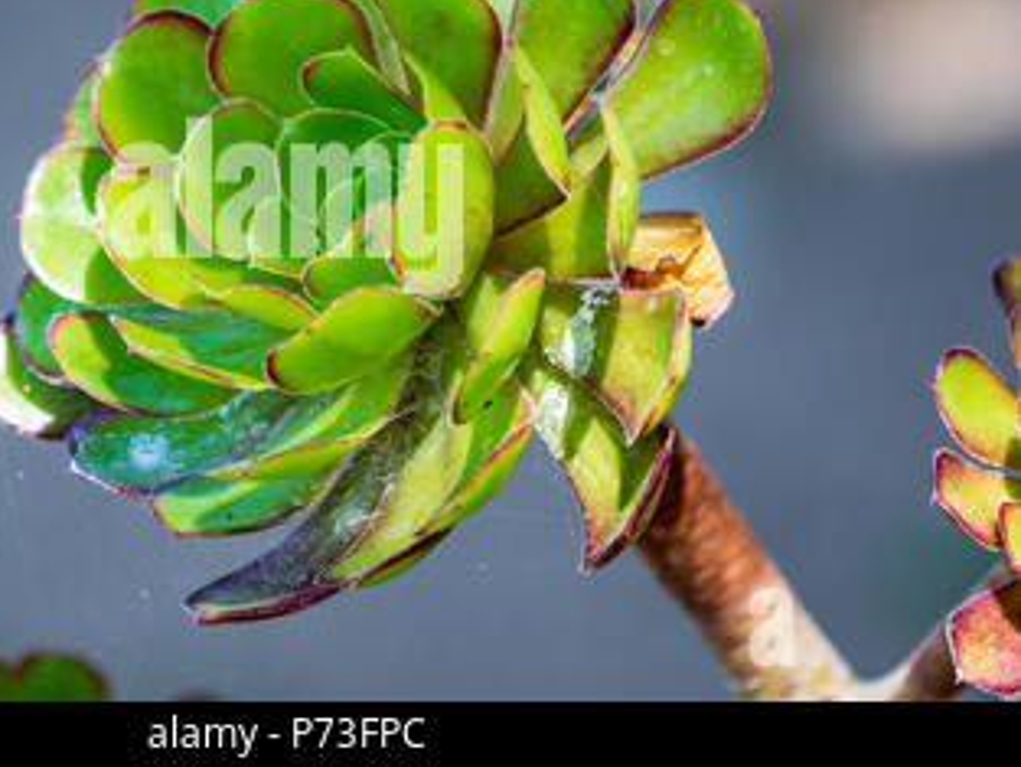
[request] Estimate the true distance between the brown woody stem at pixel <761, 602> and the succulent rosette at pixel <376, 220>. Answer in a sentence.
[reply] That's roughly 8.0 centimeters.
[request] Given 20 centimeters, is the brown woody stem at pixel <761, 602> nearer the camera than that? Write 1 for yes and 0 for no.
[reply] 0
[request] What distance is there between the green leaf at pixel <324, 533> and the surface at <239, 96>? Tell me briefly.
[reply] Straight line: 7.1 centimeters.
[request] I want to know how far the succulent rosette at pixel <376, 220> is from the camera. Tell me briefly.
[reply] Close to 36.1 centimeters.
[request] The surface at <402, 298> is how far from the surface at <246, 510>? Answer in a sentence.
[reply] It's about 3.8 centimeters.
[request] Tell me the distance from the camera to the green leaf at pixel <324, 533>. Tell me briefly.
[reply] Roughly 36.4 centimeters.
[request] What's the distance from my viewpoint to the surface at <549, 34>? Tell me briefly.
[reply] 37.1 centimeters.
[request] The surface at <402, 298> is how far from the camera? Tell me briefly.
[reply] Depth: 35.5 centimeters.
